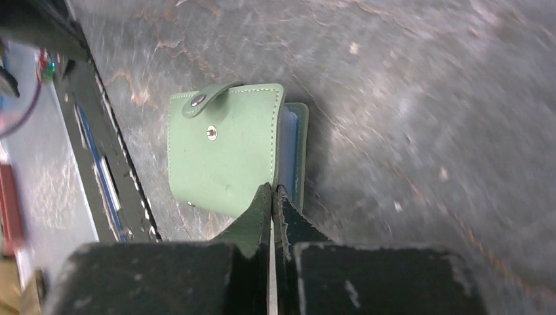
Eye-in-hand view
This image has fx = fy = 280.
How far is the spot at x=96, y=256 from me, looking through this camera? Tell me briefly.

Along the camera's viewing axis, the spot at x=96, y=256 is 3.3 centimetres out.

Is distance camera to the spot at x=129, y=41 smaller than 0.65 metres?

yes

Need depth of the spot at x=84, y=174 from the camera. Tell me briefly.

The camera is separated from the spot at x=84, y=174 by 36.3 centimetres.

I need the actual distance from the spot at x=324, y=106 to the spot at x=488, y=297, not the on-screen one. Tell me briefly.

The straight-line distance between the spot at x=324, y=106 and the spot at x=488, y=297 is 10.8 centimetres.

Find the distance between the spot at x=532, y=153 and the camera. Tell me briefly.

In this image, the depth of the spot at x=532, y=153 is roughly 10.0 centimetres.

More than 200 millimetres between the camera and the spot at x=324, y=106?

no

